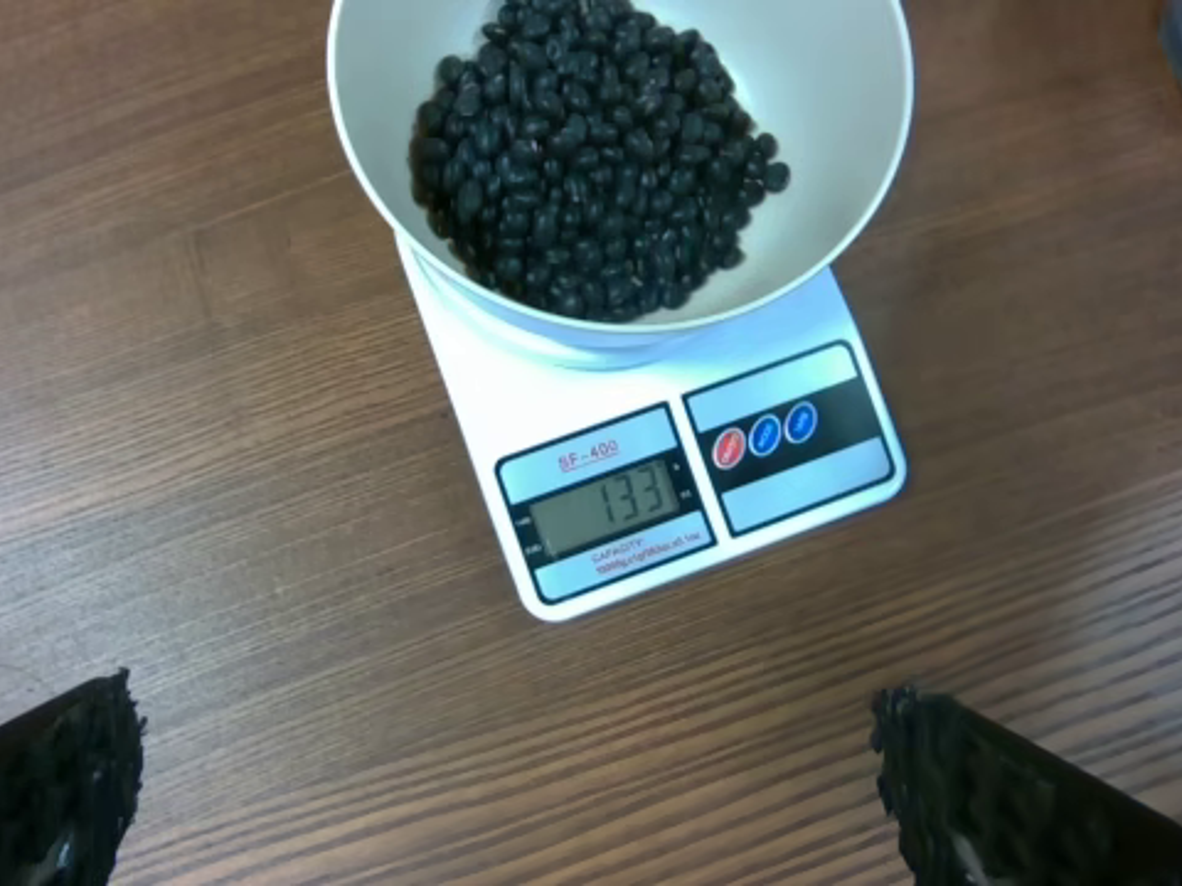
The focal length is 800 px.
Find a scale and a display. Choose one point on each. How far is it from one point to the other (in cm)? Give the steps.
Scale: pixel (666, 456), depth: about 29.1 cm
Display: pixel (579, 518), depth: about 28.8 cm
Offset in the image plane: about 3.8 cm
Depth offset = 29.1 - 28.8 = 0.3 cm
Straight-line distance = sqrt(offset in the image plane^2 + depth offset^2) = sqrt(3.8^2 + 0.3^2) = 3.8 cm
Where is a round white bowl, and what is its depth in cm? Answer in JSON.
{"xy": [813, 52], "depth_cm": 26.5}
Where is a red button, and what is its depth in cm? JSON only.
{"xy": [732, 441], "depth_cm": 29.3}
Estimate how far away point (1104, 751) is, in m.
0.297
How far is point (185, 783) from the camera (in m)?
0.286
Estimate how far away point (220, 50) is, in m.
0.338
